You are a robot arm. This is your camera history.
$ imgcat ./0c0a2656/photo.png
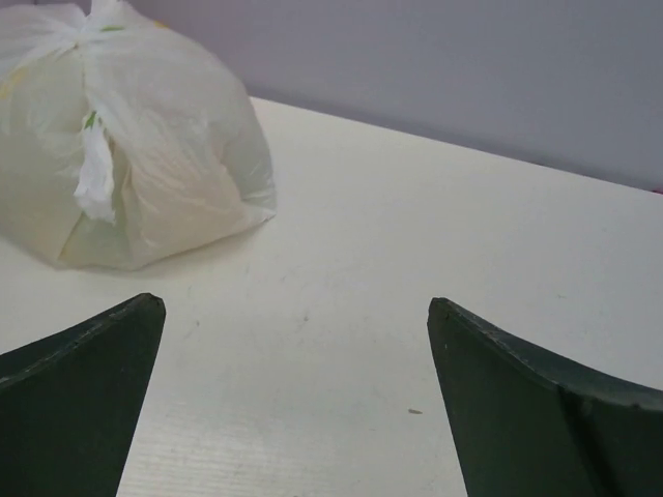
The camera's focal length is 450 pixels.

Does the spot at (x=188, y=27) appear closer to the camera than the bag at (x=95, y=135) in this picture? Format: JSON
{"result": false}

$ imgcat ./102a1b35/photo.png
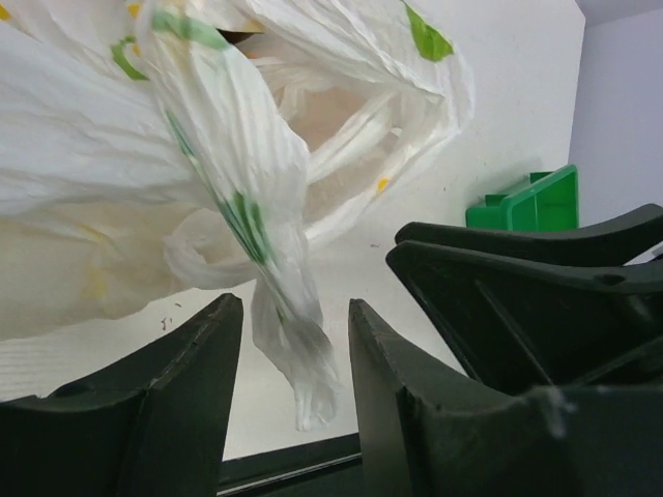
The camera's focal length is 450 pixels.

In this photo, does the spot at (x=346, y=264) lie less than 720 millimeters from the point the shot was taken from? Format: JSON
{"result": true}

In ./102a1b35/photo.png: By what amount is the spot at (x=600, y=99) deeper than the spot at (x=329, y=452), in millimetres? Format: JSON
{"result_mm": 425}

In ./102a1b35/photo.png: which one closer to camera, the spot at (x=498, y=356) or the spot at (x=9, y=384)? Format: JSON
{"result": "spot at (x=498, y=356)"}

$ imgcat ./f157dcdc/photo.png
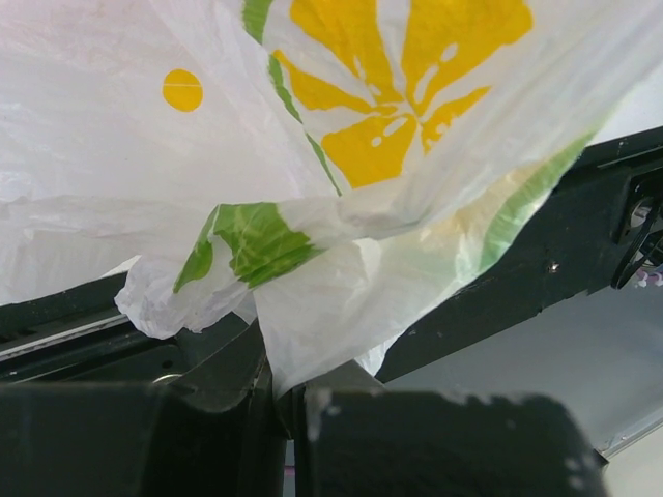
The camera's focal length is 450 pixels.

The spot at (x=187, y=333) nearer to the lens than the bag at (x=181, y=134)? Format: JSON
{"result": false}

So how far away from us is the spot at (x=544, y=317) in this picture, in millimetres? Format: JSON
{"result_mm": 461}

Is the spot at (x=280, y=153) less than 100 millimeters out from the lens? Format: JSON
{"result": false}

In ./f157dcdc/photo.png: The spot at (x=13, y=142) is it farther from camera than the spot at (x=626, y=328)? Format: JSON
{"result": false}

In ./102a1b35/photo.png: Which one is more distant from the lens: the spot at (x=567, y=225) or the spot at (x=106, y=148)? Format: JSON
{"result": "spot at (x=567, y=225)"}

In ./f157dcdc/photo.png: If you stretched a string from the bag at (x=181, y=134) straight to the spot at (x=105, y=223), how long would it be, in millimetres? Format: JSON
{"result_mm": 58}

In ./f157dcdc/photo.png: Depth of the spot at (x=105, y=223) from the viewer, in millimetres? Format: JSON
{"result_mm": 217}

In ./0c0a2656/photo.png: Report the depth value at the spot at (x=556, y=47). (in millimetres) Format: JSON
{"result_mm": 494}

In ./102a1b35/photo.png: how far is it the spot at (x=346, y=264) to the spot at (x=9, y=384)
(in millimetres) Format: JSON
{"result_mm": 282}

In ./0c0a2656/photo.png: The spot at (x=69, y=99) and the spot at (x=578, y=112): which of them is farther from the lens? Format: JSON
{"result": "spot at (x=578, y=112)"}

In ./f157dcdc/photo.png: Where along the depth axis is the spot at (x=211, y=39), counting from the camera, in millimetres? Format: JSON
{"result_mm": 205}

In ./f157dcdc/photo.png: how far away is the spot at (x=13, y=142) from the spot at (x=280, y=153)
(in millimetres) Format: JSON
{"result_mm": 122}

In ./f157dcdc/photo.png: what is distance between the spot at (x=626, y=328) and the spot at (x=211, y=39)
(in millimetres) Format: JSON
{"result_mm": 593}

